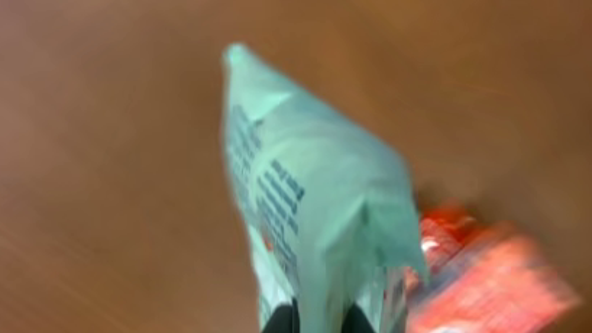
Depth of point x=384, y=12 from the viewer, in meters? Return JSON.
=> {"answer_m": 0.224}
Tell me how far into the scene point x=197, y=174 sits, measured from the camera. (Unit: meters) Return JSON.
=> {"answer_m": 0.238}
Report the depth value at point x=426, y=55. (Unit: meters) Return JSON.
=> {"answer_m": 0.230}
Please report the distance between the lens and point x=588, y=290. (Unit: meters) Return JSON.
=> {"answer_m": 0.266}
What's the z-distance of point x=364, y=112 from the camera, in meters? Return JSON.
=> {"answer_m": 0.235}
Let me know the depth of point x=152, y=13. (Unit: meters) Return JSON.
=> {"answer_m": 0.219}
